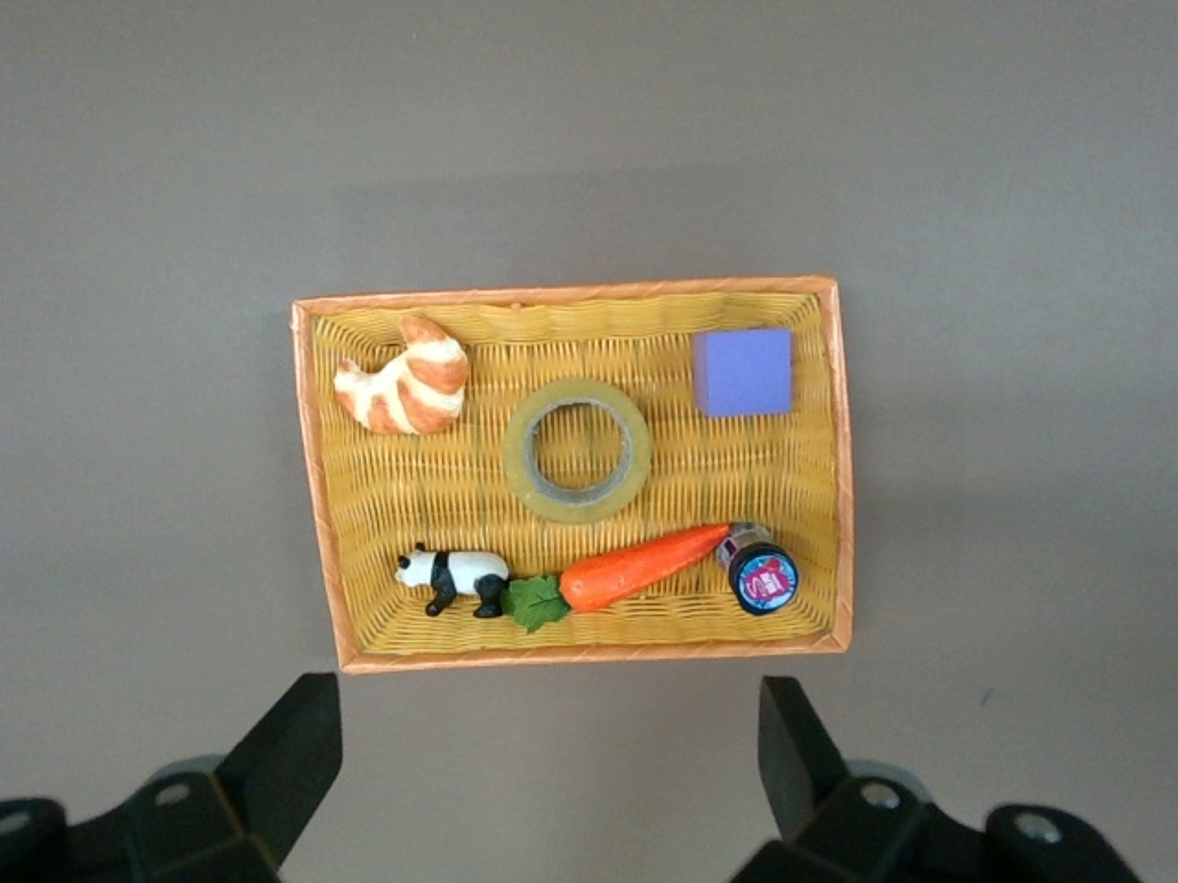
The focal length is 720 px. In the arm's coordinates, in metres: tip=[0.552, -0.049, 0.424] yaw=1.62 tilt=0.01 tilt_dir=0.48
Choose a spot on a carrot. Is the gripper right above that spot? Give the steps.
Carrot: at (599, 580)
Spot straight below the gripper: (580, 474)
Offset right in the image ~ 0.013 m
Offset up in the image ~ -0.081 m
Image right, in the arm's axes = (cos(yaw), sin(yaw)) = (cos(1.62), sin(1.62)) = (-0.049, 0.999)
Image up, in the arm's axes = (-sin(yaw), cos(yaw)) = (-0.999, -0.049)
Move = offset right * image right + offset up * image up = 0.013 * (-0.049, 0.999) + (-0.081) * (-0.999, -0.049) = (0.080, 0.017) m
Target = tip + move = (0.552, -0.049) + (0.080, 0.017) = (0.632, -0.032) m
Distance to move = sqrt(0.080**2 + 0.017**2) = 0.082 m
Lined up (within 0.02 m)? 0.082 >= 0.02, so no
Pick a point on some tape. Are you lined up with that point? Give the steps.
Tape: at (558, 504)
Spot straight below the gripper: (580, 474)
Offset right in the image ~ -0.017 m
Offset up in the image ~ -0.016 m
Image right, in the arm's axes = (cos(yaw), sin(yaw)) = (cos(1.62), sin(1.62)) = (-0.049, 0.999)
Image up, in the arm's axes = (-sin(yaw), cos(yaw)) = (-0.999, -0.049)
Move = offset right * image right + offset up * image up = -0.017 * (-0.049, 0.999) + (-0.016) * (-0.999, -0.049) = (0.017, -0.016) m
Target = tip + move = (0.552, -0.049) + (0.017, -0.016) = (0.569, -0.065) m
Distance to move = sqrt(0.017**2 + (-0.016)**2) = 0.023 m
Lined up (within 0.02 m)? 0.023 >= 0.02, so no
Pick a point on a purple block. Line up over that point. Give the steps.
Purple block: at (742, 378)
Spot straight below the gripper: (580, 474)
Offset right in the image ~ 0.120 m
Offset up in the image ~ 0.076 m
Image right, in the arm's axes = (cos(yaw), sin(yaw)) = (cos(1.62), sin(1.62)) = (-0.049, 0.999)
Image up, in the arm's axes = (-sin(yaw), cos(yaw)) = (-0.999, -0.049)
Move = offset right * image right + offset up * image up = 0.120 * (-0.049, 0.999) + 0.076 * (-0.999, -0.049) = (-0.082, 0.116) m
Target = tip + move = (0.552, -0.049) + (-0.082, 0.116) = (0.470, 0.067) m
Distance to move = sqrt((-0.082)**2 + 0.116**2) = 0.142 m
Already lined up (within 0.02 m)? 0.142 >= 0.02, so no
